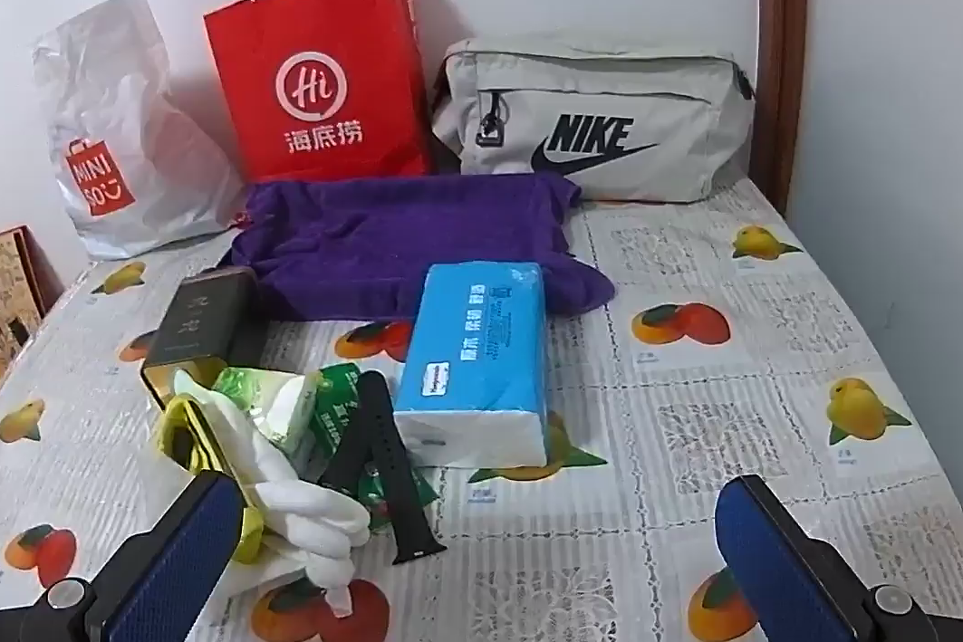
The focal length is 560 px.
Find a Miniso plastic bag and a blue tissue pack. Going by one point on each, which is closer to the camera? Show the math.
Miniso plastic bag: at (143, 180), depth ≈ 55.5 cm
Blue tissue pack: at (470, 405), depth ≈ 32.3 cm
Comparison: 32.3 < 55.5
Answer: blue tissue pack
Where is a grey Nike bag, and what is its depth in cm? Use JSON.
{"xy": [627, 119], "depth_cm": 57.0}
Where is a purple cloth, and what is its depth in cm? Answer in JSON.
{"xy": [344, 250], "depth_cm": 57.6}
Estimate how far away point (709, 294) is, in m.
0.473
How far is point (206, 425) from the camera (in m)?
0.299
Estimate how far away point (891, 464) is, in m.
0.302
